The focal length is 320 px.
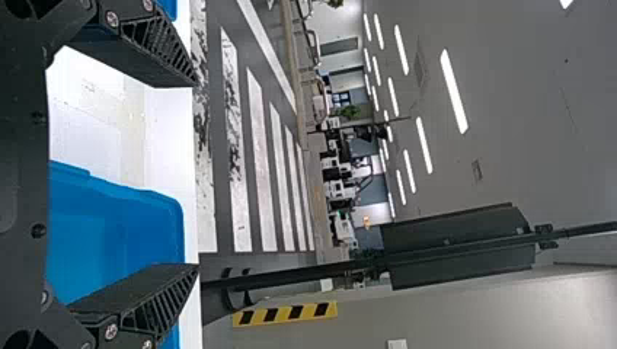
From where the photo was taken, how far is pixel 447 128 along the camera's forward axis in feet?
17.276

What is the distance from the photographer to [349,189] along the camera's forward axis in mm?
9813

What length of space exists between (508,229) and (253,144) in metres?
2.770

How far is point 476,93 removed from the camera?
395.9 centimetres

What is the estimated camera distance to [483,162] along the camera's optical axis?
4.072 metres

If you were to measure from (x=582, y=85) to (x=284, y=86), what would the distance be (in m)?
4.944

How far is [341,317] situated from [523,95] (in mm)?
2640

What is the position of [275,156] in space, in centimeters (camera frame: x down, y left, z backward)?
(-24.4, 55.0, -461.4)

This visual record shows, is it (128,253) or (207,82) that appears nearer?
(128,253)

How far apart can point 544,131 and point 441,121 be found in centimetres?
278.8

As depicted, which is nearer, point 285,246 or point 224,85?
point 224,85

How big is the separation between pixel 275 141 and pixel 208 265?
2824 millimetres

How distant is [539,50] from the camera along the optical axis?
105.47 inches

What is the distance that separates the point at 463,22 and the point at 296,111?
4017 millimetres

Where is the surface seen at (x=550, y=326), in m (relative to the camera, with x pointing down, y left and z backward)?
(0.986, -1.522, -2.010)

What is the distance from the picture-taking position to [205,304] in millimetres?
2046

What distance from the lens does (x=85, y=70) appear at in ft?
1.390

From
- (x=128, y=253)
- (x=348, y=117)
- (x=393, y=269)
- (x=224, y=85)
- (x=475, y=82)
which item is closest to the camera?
(x=128, y=253)

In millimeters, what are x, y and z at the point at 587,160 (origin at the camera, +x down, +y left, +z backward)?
(-92, -2034, -2329)

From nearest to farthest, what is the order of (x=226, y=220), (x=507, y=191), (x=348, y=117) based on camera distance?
(x=226, y=220) < (x=507, y=191) < (x=348, y=117)

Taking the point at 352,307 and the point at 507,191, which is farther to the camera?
the point at 507,191

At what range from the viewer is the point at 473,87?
4026 millimetres

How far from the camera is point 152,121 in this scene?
0.551 metres
